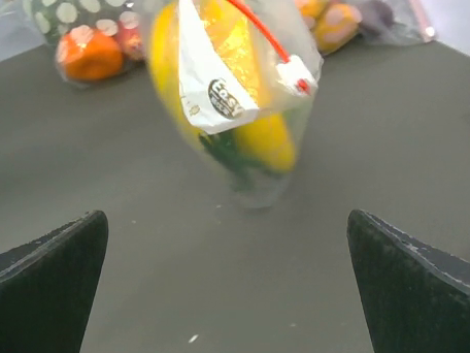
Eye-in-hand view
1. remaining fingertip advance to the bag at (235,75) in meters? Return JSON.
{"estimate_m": 0.104}
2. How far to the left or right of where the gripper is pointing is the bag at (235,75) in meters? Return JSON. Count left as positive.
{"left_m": -0.003}
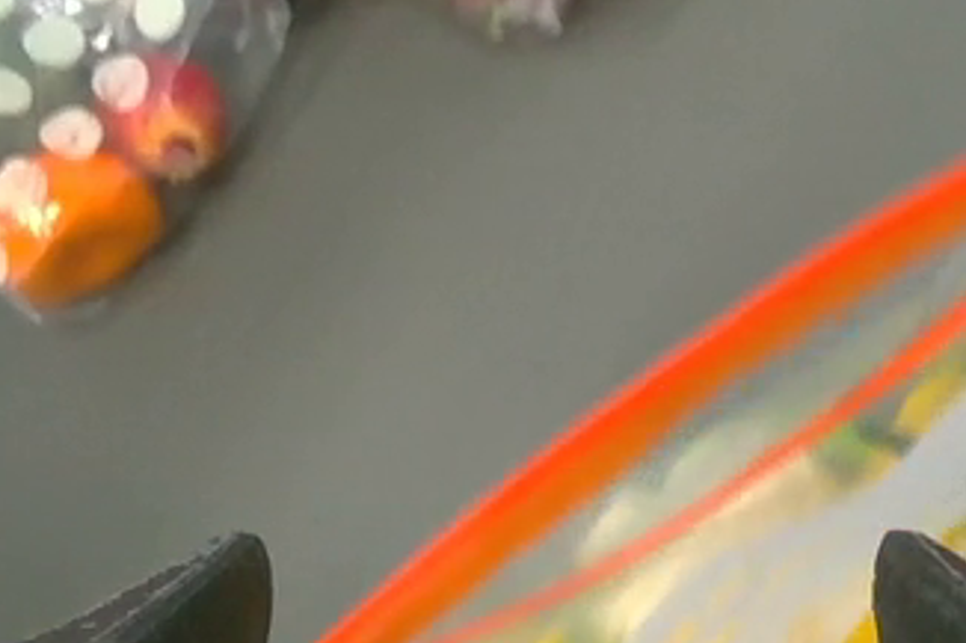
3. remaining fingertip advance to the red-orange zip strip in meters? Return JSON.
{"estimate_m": 0.075}
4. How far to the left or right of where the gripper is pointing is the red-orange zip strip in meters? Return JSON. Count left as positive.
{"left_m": -0.048}
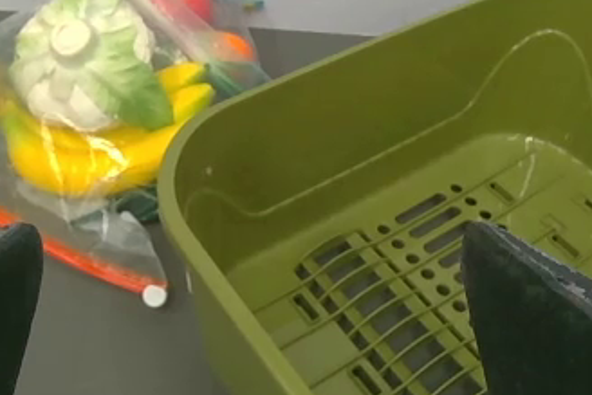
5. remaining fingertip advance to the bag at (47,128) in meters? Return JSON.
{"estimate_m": 0.268}
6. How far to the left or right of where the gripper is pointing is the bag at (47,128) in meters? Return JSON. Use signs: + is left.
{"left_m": 0.160}
